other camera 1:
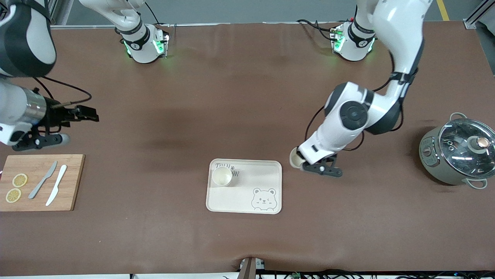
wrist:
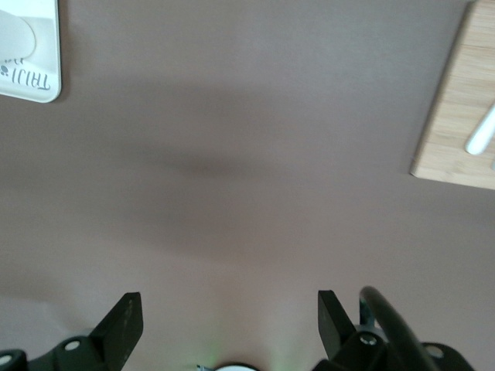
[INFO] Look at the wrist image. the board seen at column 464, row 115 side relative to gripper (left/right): right
